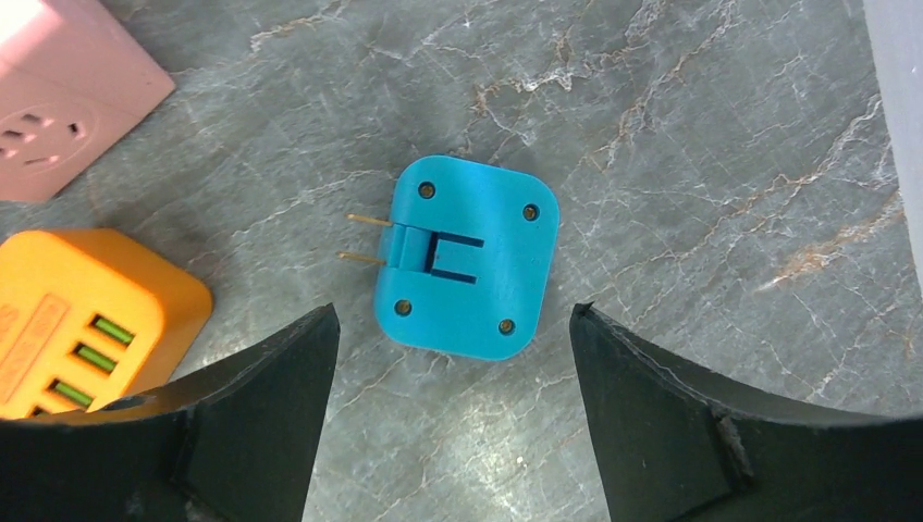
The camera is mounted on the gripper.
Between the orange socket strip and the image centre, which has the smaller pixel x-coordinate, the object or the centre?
the object
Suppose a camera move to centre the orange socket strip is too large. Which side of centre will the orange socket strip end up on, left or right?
right
